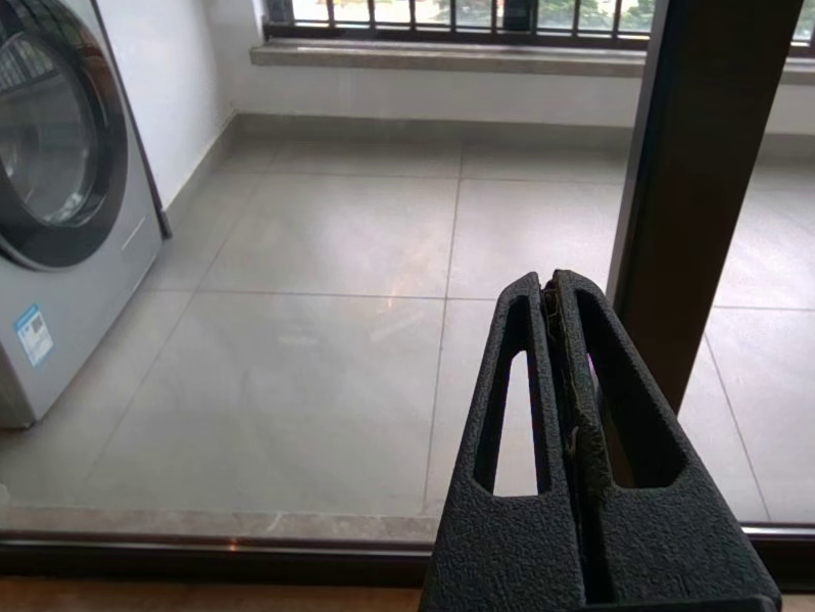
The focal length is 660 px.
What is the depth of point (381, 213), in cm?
185.3
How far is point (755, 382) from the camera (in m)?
1.41
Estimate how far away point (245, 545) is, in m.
1.06
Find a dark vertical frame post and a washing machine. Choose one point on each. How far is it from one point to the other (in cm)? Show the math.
Dark vertical frame post: at (709, 84), depth ≈ 51.5 cm
Washing machine: at (9, 219), depth ≈ 108.3 cm
Gap across the image ≈ 95.4 cm
Depth gap = 108.3 - 51.5 = 56.8 cm
Total distance = sqrt(gap across the image^2 + depth gap^2) = sqrt(95.4^2 + 56.8^2) = 111.0 cm
